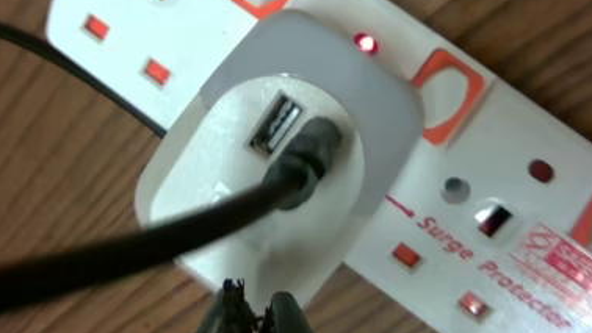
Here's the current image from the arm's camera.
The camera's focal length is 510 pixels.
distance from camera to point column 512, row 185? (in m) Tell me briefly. 0.133 m or so.
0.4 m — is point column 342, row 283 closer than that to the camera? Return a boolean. true
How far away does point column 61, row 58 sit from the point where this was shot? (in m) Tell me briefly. Somewhere near 0.162 m.
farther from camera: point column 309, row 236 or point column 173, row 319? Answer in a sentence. My answer is point column 173, row 319.
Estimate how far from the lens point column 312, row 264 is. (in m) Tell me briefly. Roughly 0.112 m from the viewpoint.
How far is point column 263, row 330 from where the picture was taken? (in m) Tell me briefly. 0.085 m, roughly.
